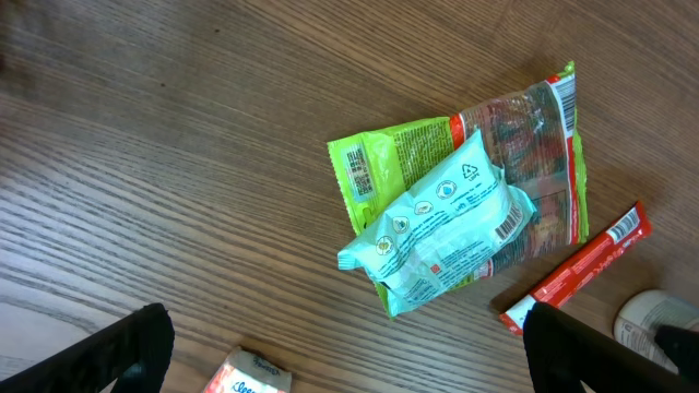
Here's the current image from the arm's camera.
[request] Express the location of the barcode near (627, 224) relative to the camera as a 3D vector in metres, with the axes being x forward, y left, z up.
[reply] [0.294, -0.232, -0.022]
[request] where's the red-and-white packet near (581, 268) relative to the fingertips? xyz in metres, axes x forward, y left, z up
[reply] [0.195, -0.192, -0.024]
